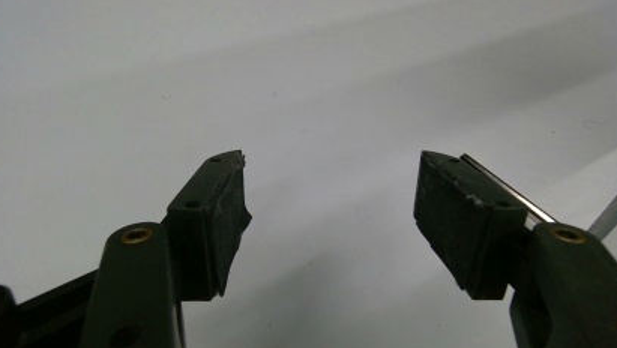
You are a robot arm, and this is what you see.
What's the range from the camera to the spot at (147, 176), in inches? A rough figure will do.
6 in
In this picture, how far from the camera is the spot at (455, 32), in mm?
256 mm
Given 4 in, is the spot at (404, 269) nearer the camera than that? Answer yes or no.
No
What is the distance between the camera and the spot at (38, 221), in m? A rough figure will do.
0.14 m
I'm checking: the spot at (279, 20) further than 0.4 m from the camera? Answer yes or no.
No
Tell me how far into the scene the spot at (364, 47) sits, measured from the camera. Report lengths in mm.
235 mm
